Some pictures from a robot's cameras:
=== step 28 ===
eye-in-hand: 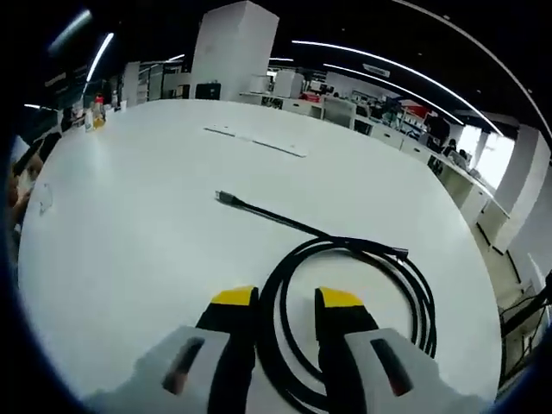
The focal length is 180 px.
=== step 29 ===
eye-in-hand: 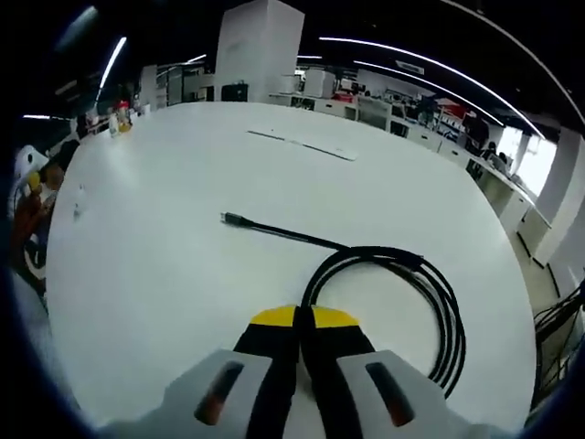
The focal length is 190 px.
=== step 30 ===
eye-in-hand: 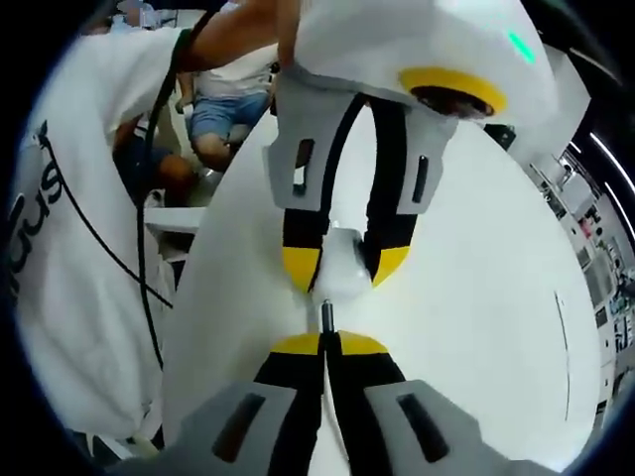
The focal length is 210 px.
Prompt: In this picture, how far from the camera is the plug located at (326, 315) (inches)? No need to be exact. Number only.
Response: 5

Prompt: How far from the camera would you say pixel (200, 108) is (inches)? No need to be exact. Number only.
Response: 26

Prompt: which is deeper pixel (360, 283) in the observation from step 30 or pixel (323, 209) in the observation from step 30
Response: pixel (360, 283) in the observation from step 30

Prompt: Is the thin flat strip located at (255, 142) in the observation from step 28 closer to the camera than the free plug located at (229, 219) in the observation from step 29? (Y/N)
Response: N

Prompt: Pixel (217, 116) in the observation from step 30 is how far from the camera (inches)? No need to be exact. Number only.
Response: 28

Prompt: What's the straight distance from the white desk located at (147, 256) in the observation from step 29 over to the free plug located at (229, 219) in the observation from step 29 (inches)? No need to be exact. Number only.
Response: 4

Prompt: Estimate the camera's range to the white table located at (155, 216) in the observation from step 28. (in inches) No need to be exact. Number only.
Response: 6

